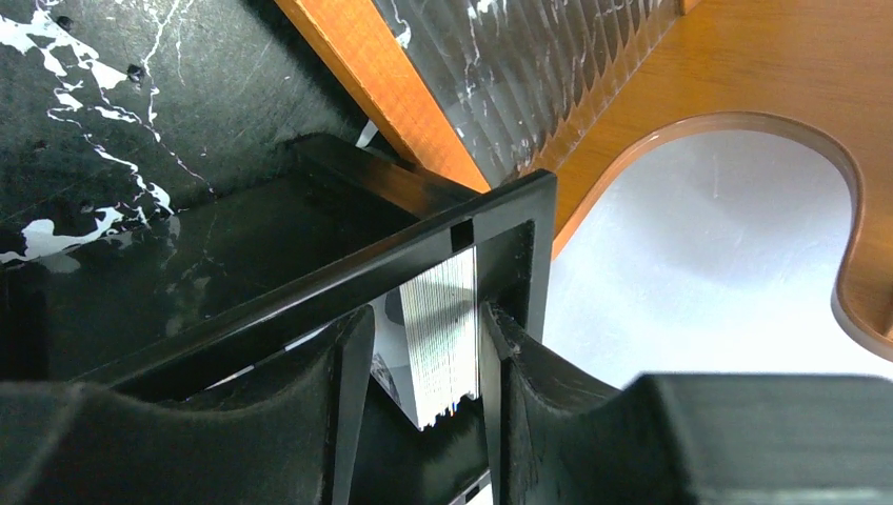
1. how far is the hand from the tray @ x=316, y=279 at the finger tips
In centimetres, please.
6 cm.
